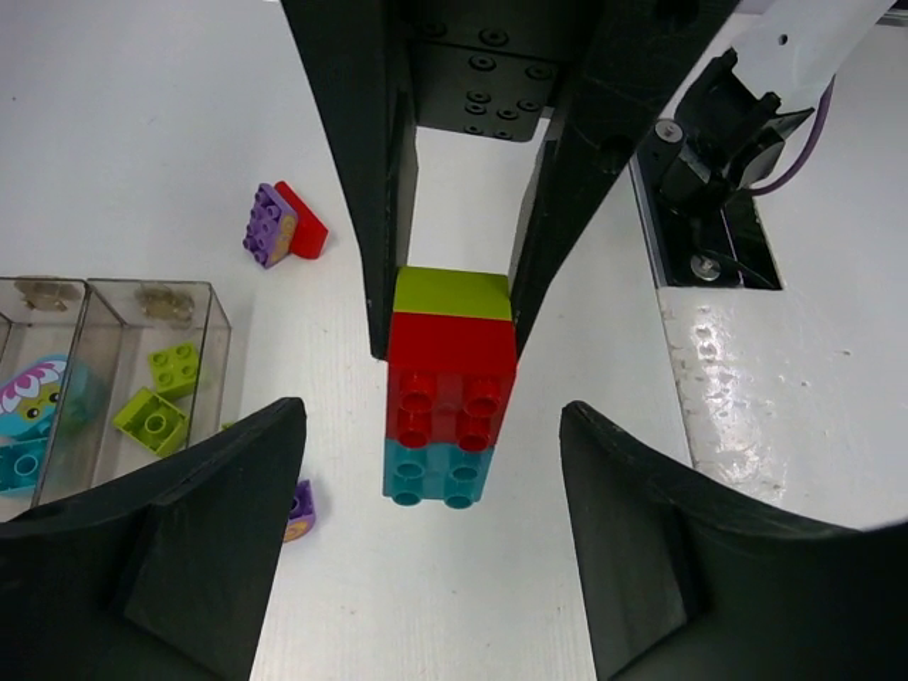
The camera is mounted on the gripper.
If I want to set a napkin beside the purple brick @ (270,230) on the side away from the lime brick @ (427,291), which side of the purple brick @ (270,230) is that in the image, right or left?
A) left B) right
-> A) left
If you faced the camera, which of your ears, left or right, would be farther from the purple brick @ (270,230)?
A) left B) right
-> A) left
